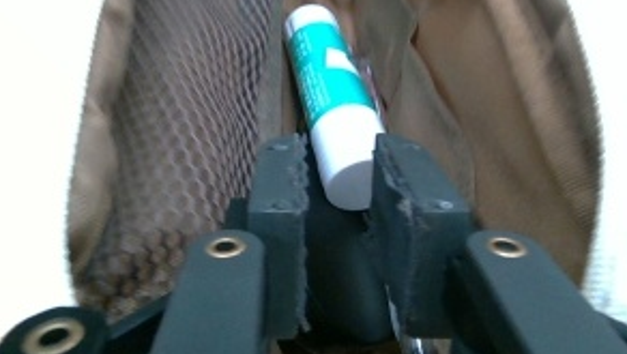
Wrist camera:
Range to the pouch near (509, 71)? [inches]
Around 4.1 inches.
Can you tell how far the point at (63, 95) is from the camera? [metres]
Around 0.209 metres.
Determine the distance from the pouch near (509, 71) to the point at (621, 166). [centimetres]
Around 12.0 centimetres.
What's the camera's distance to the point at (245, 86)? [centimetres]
Around 12.9 centimetres.
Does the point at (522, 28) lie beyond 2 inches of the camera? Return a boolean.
True
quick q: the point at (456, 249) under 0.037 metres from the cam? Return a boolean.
False
